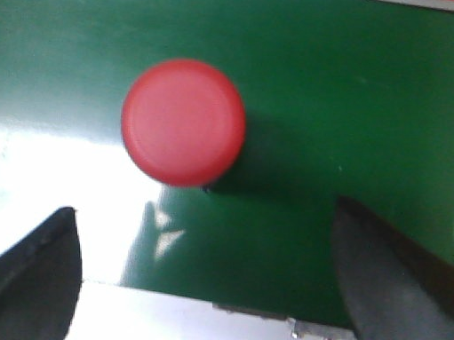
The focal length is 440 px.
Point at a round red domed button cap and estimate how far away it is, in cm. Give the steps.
Location: (182, 108)
Edges: (183, 59), (183, 185)
Size in pixels = 185 - 59 = 126 px
Physical size ≈ 3.6 cm
Depth = focal length × physical size / size in pixels = 440 × 3.6 / 126 = 12.6 cm
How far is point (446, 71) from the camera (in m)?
0.206
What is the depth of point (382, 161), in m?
0.200
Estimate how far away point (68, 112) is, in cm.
20.7
